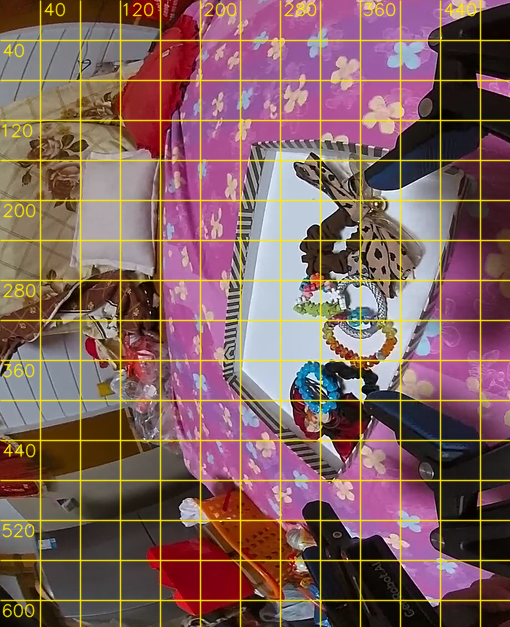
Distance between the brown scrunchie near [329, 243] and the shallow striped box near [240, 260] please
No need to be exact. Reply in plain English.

Going straight from the brown scrunchie near [329, 243] to the shallow striped box near [240, 260] covers 13 cm.

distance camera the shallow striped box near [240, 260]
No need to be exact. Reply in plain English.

Relative to the camera, the shallow striped box near [240, 260] sits at a depth of 34 cm.

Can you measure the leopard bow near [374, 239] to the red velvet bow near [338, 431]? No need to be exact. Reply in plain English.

Going straight from the leopard bow near [374, 239] to the red velvet bow near [338, 431] covers 20 cm.

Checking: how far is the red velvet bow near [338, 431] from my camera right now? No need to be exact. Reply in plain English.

The image puts the red velvet bow near [338, 431] at a depth of 27 cm.

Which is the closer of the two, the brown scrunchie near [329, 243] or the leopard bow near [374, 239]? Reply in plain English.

Of the leopard bow near [374, 239] and the brown scrunchie near [329, 243], the one nearer the lens is the leopard bow.

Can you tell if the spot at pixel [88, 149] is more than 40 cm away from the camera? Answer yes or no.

Yes.

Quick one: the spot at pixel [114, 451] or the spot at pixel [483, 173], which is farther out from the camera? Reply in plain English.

Measured from the camera, the farther of the spot at pixel [483, 173] and the spot at pixel [114, 451] is the spot at pixel [114, 451].

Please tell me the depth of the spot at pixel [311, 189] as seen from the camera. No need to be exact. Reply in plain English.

The spot at pixel [311, 189] appears at a camera distance of 26 cm.

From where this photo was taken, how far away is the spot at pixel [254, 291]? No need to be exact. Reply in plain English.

Measured from the camera, the spot at pixel [254, 291] is 37 cm away.

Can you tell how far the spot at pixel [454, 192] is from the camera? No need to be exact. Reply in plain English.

Along the camera's viewing axis, the spot at pixel [454, 192] is 15 cm out.

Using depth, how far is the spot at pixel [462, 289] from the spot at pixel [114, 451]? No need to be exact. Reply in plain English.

The distance separating the spot at pixel [462, 289] and the spot at pixel [114, 451] is roughly 161 cm.

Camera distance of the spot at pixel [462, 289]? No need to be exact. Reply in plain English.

In camera coordinates, the spot at pixel [462, 289] has a depth of 16 cm.

